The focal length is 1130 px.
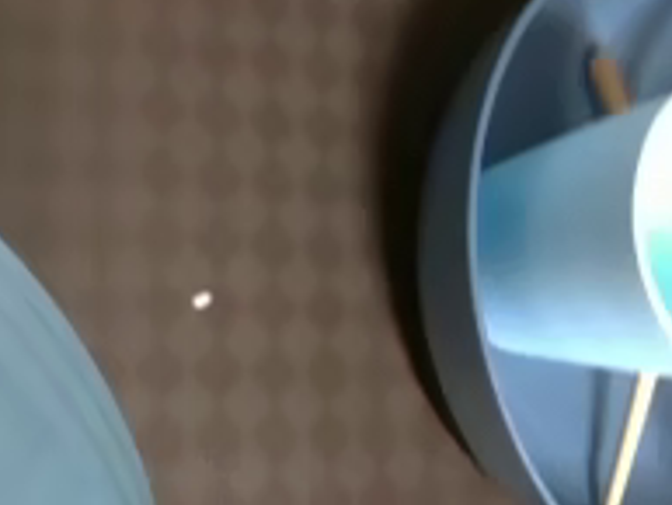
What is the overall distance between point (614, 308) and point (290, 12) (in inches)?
4.87

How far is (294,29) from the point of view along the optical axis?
33.3 centimetres

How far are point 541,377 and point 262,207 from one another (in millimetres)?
110

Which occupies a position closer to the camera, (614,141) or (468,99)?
(614,141)

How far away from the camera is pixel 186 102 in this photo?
1.016 ft

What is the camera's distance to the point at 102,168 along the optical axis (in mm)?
293

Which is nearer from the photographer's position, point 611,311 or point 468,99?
point 611,311

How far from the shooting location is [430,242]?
12.58 inches

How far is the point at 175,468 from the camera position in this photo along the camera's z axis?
0.297 metres

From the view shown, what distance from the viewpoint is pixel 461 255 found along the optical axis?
29.9 centimetres

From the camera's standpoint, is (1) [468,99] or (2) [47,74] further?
(1) [468,99]

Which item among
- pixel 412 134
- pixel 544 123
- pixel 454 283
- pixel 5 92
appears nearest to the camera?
pixel 5 92

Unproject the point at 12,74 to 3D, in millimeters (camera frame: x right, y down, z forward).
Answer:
(-83, -46, 281)

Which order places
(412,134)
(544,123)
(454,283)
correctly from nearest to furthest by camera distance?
1. (454,283)
2. (412,134)
3. (544,123)

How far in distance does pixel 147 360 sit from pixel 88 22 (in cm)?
9.1

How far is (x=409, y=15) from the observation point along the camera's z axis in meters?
0.359

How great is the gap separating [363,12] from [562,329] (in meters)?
0.112

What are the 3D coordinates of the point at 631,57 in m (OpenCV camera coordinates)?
(0.099, -0.068, 0.407)

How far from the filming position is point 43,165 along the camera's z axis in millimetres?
283

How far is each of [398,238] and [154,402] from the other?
0.094 m

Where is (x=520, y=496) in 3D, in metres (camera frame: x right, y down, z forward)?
(0.047, 0.064, 0.317)

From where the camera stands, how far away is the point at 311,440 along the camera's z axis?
0.323 m

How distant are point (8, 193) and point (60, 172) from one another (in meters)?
0.016
